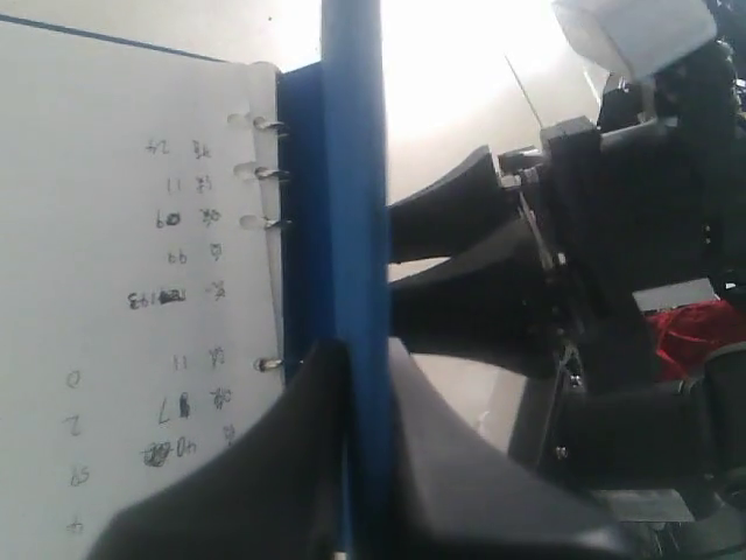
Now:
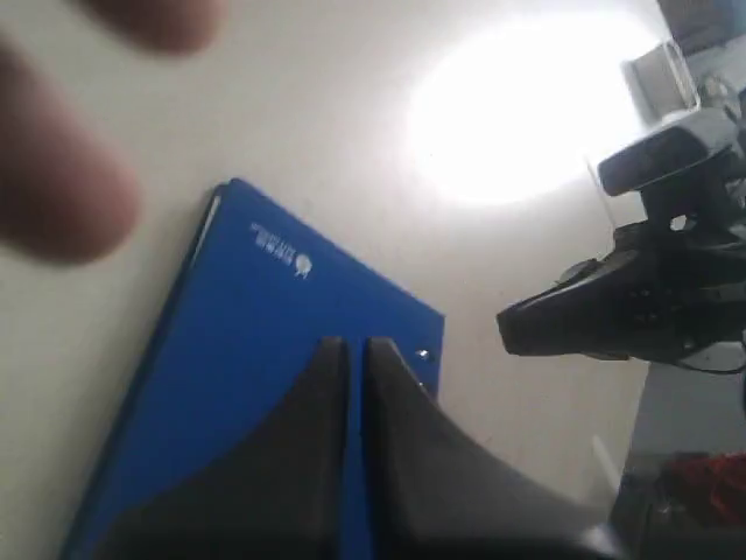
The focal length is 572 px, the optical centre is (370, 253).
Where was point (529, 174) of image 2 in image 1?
[409, 39]
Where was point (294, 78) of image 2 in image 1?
out of view
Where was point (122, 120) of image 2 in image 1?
out of view
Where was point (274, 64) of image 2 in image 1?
out of view
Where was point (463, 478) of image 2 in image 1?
on the gripper
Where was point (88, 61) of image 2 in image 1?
out of view
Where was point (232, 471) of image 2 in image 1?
on the gripper
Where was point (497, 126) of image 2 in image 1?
out of view
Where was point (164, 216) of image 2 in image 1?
out of view
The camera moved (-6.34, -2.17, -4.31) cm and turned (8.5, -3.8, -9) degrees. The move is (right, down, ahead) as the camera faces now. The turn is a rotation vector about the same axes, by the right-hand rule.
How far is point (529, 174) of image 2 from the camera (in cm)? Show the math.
Same point in image 1: (409, 39)
Lens distortion: small
Corrected for the turn = (409, 39) rotated by (-8.5, 3.8, 9) degrees = (470, 141)
Disparity in x = 470 - 529 = -59 px
Pixels from centre = 470 - 370 = 100 px
Depth = (focal length · move right - pixels from centre · move ahead) / disparity = (572 · (-6.34) - 100 · (-4.31)) / (-59) = (-3626.48 - (-431)) / (-59) = -3195.48 / (-59) = 54.2 cm
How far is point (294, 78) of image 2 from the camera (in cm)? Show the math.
Same point in image 1: out of view, so can't triangulate
Depth by eye ≈ 33.0 cm
